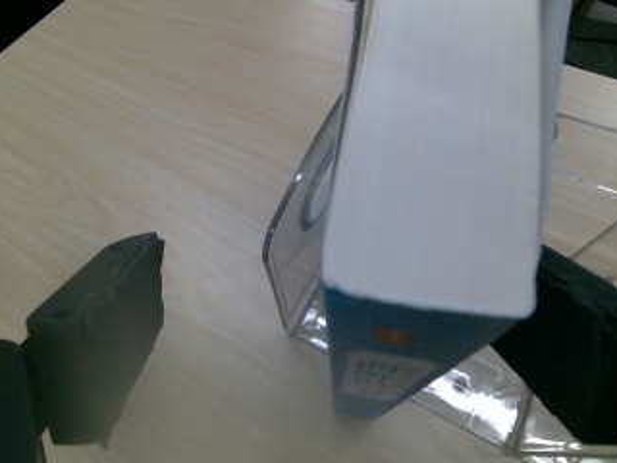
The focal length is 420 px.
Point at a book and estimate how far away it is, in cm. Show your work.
Location: (430, 257)
Opposite edges: (333, 194), (541, 218)
Apparent size = √((541 - 333)² + (218 - 194)²) = 209 px
Physical size ≈ 2.9 cm
Depth = focal length · physical size / apparent size = 420 · 2.9 / 209 = 5.8 cm
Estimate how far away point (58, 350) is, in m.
0.06
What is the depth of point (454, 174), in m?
0.06
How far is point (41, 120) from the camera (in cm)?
43.1
